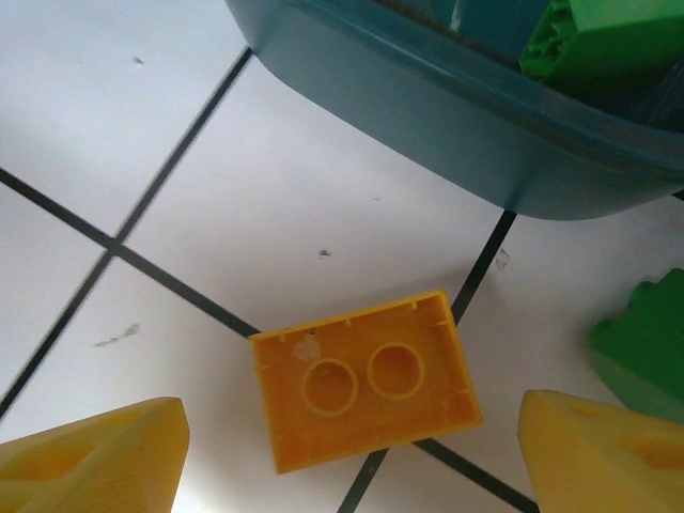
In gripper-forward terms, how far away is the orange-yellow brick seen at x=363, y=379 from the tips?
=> 9 millimeters
